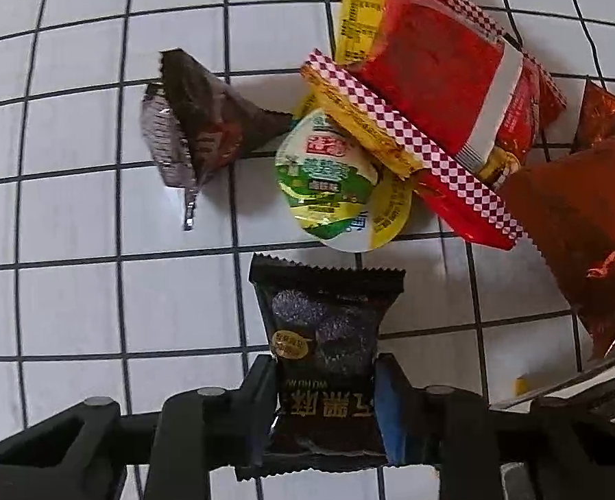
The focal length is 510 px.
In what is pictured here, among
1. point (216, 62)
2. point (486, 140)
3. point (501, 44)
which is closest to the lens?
point (486, 140)

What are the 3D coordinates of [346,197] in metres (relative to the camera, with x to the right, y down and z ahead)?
(0.014, -0.018, 0.179)

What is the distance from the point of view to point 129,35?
0.213 m

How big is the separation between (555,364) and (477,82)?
0.123m

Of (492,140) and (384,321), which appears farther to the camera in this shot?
(384,321)

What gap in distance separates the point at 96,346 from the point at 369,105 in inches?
5.40

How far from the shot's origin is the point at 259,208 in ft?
0.668

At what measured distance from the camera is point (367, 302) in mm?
147

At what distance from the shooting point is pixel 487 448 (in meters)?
0.077

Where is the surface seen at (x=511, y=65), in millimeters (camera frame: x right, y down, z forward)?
(82, -74, 186)

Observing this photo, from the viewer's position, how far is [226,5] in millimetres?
219

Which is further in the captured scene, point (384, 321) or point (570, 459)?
point (384, 321)

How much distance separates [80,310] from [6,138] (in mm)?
88

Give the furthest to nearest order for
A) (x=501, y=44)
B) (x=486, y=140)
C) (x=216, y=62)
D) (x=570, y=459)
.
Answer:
1. (x=216, y=62)
2. (x=501, y=44)
3. (x=486, y=140)
4. (x=570, y=459)

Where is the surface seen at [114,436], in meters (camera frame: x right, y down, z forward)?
(-0.035, 0.034, 0.084)

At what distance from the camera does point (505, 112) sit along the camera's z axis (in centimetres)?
17.7

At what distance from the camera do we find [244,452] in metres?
0.099

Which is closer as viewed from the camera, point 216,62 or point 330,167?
point 330,167

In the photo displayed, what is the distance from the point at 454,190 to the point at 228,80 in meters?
0.108

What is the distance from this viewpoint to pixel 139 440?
8.8 cm

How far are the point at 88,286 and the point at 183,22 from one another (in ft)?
0.410

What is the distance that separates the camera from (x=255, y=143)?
0.198 metres

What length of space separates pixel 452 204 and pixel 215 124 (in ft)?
0.289
